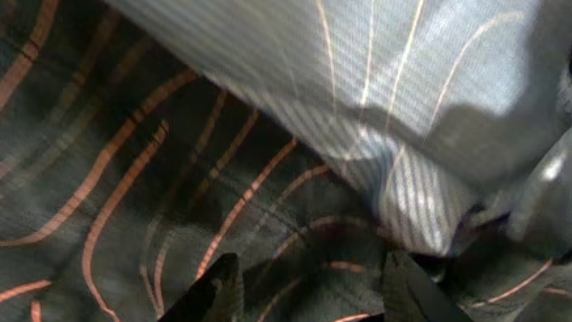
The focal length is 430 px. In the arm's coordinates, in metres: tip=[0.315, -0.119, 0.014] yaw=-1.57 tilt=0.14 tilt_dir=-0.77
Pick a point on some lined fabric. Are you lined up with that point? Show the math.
Lined fabric: pixel (92, 159)
Where the gripper would land: (302, 238)
Gap right in the image ≈ -0.053 m
Gap up in the image ≈ 0.022 m
Image right, in the arm's axes = (cos(yaw), sin(yaw)) = (cos(-1.57), sin(-1.57)) = (0.001, -1.000)
Image up, in the arm's axes = (-sin(yaw), cos(yaw)) = (1.000, 0.001)
Move = gap right · image right + gap up · image up = -0.053 · (0.001, -1.000) + 0.022 · (1.000, 0.001) = (0.022, 0.053) m
Target = tip + move = (0.315, -0.119) + (0.022, 0.053) = (0.337, -0.066) m
Distance to move = √(0.022² + 0.053²) = 0.057 m
Lined up (within 0.02 m)? 0.057 ≥ 0.02, so no
